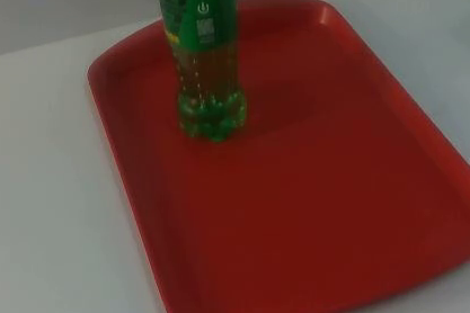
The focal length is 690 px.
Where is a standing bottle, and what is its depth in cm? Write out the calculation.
Pixel: (206, 54)
Endpoints: (173, 59), (237, 54)
Size in the image = sqrt((237 - 173)^2 + (59 - 54)^2) = 64 px
True size ≈ 5.0 cm
Depth = focal length * true size / size in the image = 690 * 5.0 / 64 = 53.9 cm
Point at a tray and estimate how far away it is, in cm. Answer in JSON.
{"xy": [321, 224], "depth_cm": 52.6}
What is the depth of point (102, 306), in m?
0.498
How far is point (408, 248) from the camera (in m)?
0.504
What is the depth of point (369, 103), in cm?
61.2
